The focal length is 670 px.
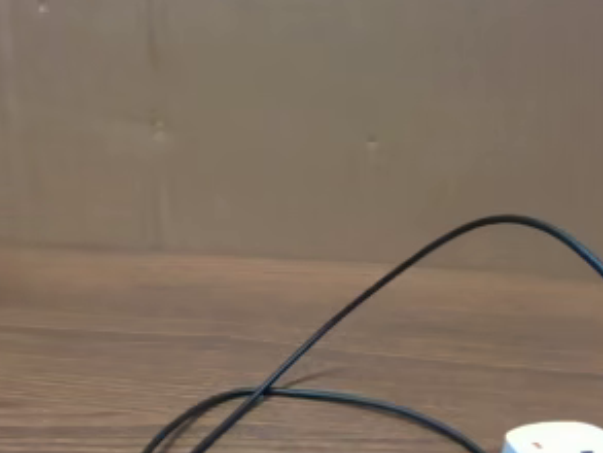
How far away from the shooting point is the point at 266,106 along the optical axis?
23.40 inches

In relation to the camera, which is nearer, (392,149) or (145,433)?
(145,433)

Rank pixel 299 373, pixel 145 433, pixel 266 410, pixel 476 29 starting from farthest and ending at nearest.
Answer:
pixel 476 29 → pixel 299 373 → pixel 266 410 → pixel 145 433

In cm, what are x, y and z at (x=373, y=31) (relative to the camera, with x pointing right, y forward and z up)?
(5.8, 56.8, 15.9)

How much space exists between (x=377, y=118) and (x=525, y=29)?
134mm

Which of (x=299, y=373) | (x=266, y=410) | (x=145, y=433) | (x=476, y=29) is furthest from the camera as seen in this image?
(x=476, y=29)

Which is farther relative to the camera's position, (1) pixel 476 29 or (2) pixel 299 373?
(1) pixel 476 29

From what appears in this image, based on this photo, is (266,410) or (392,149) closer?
(266,410)

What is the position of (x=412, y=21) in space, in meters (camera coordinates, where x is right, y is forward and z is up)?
(0.089, 0.563, 0.165)

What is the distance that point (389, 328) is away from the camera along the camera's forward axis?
0.517 meters

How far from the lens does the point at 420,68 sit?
1.886 ft

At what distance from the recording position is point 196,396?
424mm

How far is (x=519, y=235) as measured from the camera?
2.025 ft

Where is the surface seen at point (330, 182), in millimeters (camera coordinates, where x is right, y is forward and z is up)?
(25, 612, 39)

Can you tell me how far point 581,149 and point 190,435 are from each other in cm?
40.7

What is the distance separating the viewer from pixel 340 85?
1.916 ft

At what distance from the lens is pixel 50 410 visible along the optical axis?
403mm

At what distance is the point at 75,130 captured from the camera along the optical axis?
61.4 cm

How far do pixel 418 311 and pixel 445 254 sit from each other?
10.2 centimetres

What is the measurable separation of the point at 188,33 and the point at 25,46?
14.9cm

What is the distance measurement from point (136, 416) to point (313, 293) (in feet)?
0.694

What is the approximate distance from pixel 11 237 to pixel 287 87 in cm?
31.4

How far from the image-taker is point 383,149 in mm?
599
